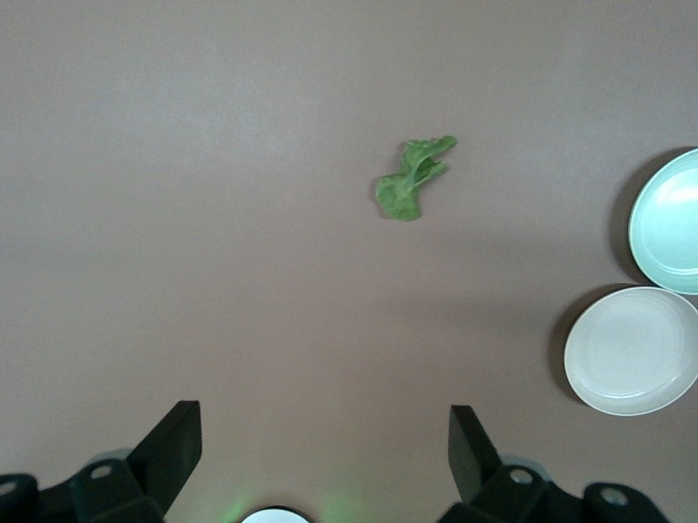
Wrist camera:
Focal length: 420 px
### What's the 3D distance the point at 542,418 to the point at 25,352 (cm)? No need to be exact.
Around 81 cm.

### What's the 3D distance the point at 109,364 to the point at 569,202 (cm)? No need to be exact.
Around 72 cm.

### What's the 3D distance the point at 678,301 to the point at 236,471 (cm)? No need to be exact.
Around 72 cm.

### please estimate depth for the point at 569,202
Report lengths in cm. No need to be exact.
About 58 cm.

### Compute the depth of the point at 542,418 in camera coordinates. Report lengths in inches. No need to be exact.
It's about 26 in away.

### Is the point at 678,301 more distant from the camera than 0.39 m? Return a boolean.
True

